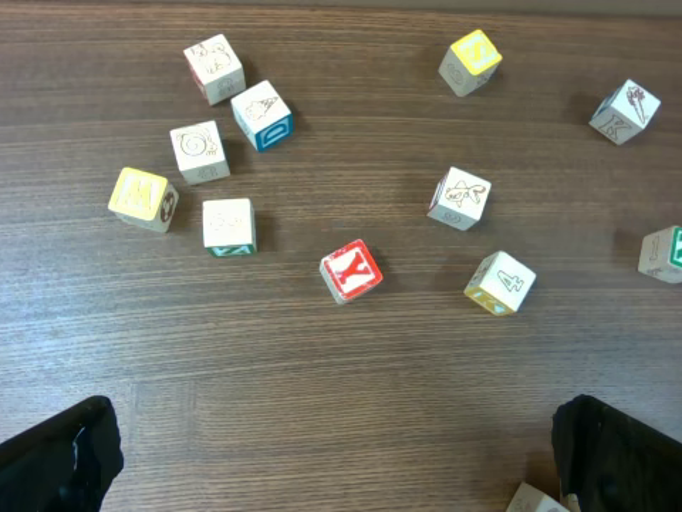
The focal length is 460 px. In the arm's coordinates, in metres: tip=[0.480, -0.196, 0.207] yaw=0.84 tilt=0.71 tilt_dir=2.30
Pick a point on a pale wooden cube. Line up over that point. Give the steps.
Pale wooden cube: pixel (625, 111)
Where the gripper would land: (312, 388)
Offset right in the image ≈ 0.224 m
Offset up in the image ≈ 0.198 m
Image right, in the arm's axes = (cos(yaw), sin(yaw)) = (cos(0.84), sin(0.84)) = (0.667, 0.745)
Image up, in the arm's axes = (-sin(yaw), cos(yaw)) = (-0.745, 0.667)
Move = offset right × image right + offset up × image up = 0.224 × (0.667, 0.745) + 0.198 × (-0.745, 0.667) = (0.002, 0.299) m
Goal = tip + move = (0.480, -0.196) + (0.002, 0.299) = (0.482, 0.103) m
Length of the move = √(0.002² + 0.299²) = 0.299 m
Lined up before moving (within 0.02 m)? 0.299 ≥ 0.02, so no
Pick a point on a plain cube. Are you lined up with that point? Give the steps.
Plain cube: pixel (263, 115)
Where the gripper would land: (312, 388)
Offset right in the image ≈ -0.039 m
Offset up in the image ≈ 0.176 m
Image right, in the arm's axes = (cos(yaw), sin(yaw)) = (cos(0.84), sin(0.84)) = (0.667, 0.745)
Image up, in the arm's axes = (-sin(yaw), cos(yaw)) = (-0.745, 0.667)
Move = offset right × image right + offset up × image up = -0.039 × (0.667, 0.745) + 0.176 × (-0.745, 0.667) = (-0.157, 0.088) m
Goal = tip + move = (0.480, -0.196) + (-0.157, 0.088) = (0.323, -0.108) m
Length of the move = √((-0.157)² + 0.088²) = 0.180 m
Lined up (within 0.02 m)? 0.180 ≥ 0.02, so no
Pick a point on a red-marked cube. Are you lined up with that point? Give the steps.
Red-marked cube: pixel (348, 268)
Where the gripper would land: (312, 388)
Offset right in the image ≈ 0.020 m
Offset up in the image ≈ 0.074 m
Image right, in the arm's axes = (cos(yaw), sin(yaw)) = (cos(0.84), sin(0.84)) = (0.667, 0.745)
Image up, in the arm's axes = (-sin(yaw), cos(yaw)) = (-0.745, 0.667)
Move = offset right × image right + offset up × image up = 0.020 × (0.667, 0.745) + 0.074 × (-0.745, 0.667) = (-0.042, 0.064) m
Goal = tip + move = (0.480, -0.196) + (-0.042, 0.064) = (0.438, -0.132) m
Length of the move = √((-0.042)² + 0.064²) = 0.077 m
Lined up (within 0.02 m)? 0.077 ≥ 0.02, so no
